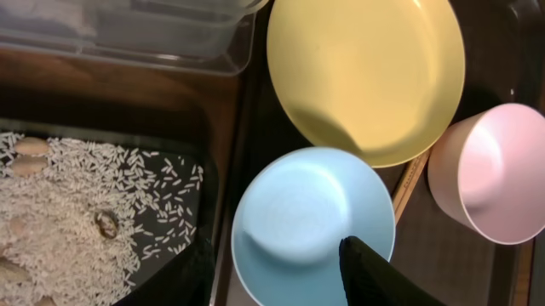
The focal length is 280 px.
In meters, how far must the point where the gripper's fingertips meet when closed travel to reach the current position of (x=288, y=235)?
0.140

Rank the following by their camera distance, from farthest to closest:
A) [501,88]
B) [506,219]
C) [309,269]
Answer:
[501,88] → [506,219] → [309,269]

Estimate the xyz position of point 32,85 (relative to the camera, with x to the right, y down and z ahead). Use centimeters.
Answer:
(-16.6, -4.7, 18.8)

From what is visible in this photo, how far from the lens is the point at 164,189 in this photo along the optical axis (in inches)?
8.13

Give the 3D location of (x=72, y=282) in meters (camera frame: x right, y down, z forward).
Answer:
(-0.140, 0.090, 0.189)

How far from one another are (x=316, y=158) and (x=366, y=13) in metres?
0.145

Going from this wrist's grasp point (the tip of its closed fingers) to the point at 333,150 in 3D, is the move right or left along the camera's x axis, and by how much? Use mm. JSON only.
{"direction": "right", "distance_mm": 42}

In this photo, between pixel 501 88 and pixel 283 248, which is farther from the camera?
pixel 501 88

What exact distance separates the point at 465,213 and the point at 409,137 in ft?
0.255

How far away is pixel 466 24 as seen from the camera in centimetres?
27.8

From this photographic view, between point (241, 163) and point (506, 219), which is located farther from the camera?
point (506, 219)

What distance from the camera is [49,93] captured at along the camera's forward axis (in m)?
0.190

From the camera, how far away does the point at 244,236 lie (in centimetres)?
21.4

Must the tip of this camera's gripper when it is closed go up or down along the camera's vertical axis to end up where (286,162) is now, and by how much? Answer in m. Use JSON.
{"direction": "up", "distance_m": 0.027}

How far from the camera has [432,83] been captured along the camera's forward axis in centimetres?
26.1

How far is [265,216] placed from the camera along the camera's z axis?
0.736 feet

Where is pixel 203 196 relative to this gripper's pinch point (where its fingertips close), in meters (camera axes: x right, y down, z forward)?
(-0.054, 0.000, 0.119)

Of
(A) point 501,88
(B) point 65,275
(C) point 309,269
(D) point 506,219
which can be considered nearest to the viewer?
(B) point 65,275

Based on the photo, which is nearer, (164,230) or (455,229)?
(164,230)

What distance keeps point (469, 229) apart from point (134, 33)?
0.353m

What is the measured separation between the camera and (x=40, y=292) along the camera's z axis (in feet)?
0.606

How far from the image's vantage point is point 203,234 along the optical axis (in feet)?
0.700

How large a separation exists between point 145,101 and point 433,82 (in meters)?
0.255

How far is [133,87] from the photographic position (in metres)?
0.203

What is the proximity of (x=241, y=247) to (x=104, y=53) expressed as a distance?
0.560ft

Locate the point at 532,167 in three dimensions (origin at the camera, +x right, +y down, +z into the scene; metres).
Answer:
(0.245, 0.013, 0.260)

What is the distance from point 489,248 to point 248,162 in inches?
10.69
